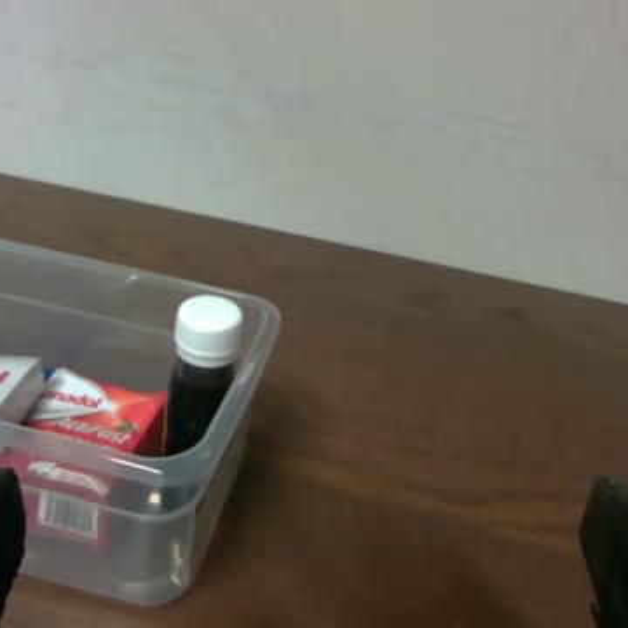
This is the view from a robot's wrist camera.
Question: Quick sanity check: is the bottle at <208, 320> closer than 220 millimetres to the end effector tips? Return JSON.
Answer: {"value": true}

